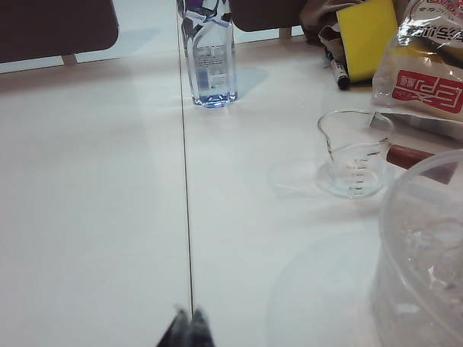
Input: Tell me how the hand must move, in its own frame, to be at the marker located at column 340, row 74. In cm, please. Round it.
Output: right 16 centimeters, down 4 centimeters, forward 41 centimeters
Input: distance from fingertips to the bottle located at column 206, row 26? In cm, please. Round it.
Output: 37 centimeters
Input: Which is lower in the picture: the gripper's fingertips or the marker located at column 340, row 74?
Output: the gripper's fingertips
